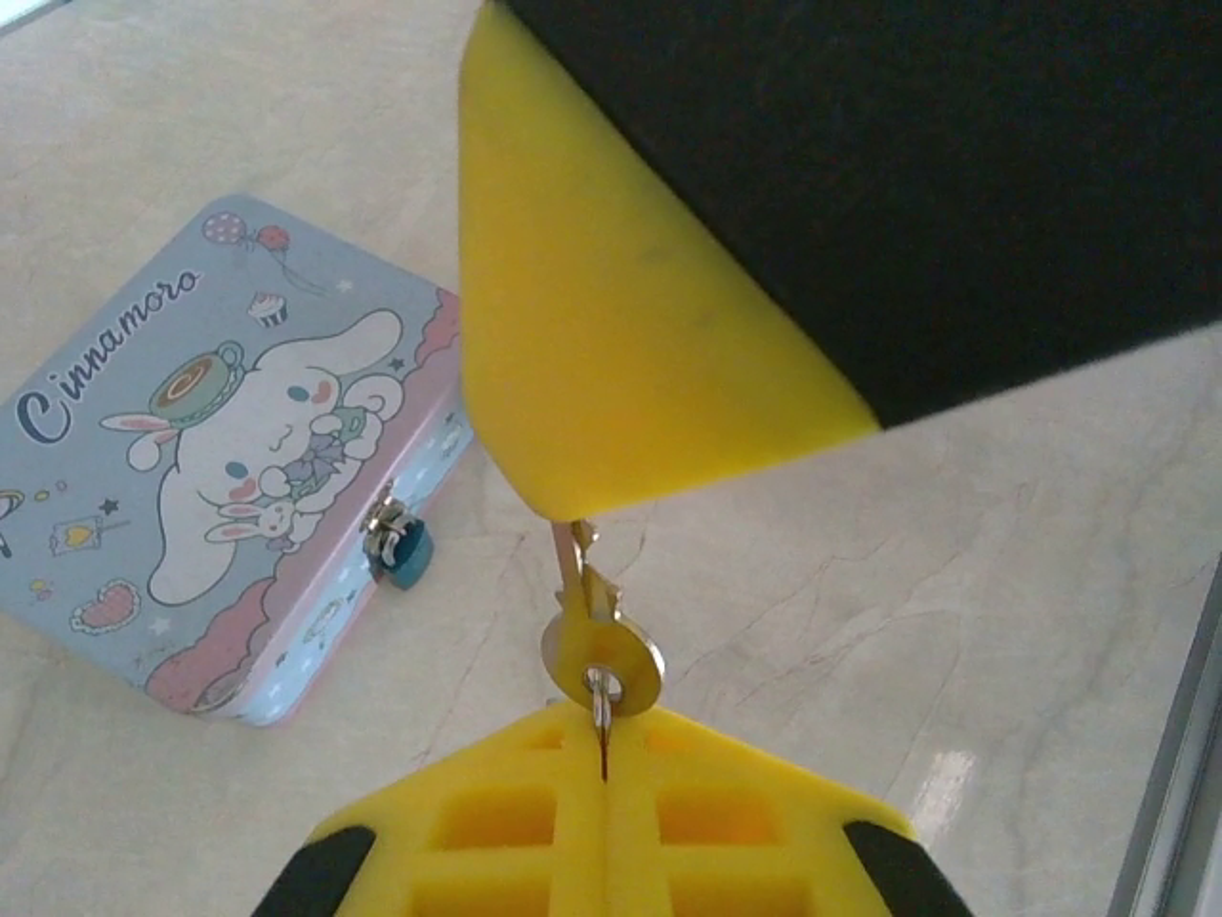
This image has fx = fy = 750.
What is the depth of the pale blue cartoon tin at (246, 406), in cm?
26.6
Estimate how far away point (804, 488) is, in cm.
36.1
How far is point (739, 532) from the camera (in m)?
0.35
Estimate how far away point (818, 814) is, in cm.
6.5
